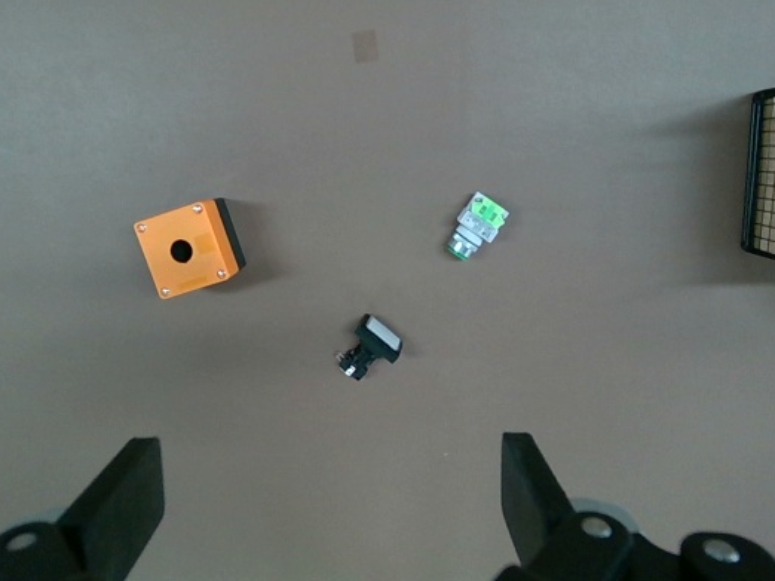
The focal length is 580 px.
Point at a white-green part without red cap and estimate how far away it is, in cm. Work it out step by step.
Pixel: (480, 220)
Opposite edges: (457, 256), (493, 201)
Apparent size = √((493 − 457)² + (256 − 201)²) = 66 px
True size ≈ 6.4 cm
Distance from the camera = focal length × true size / apparent size = 580 × 6.4 / 66 = 56.2 cm
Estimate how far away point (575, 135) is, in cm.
56.9
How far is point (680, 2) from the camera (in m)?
0.548
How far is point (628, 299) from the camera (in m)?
0.589
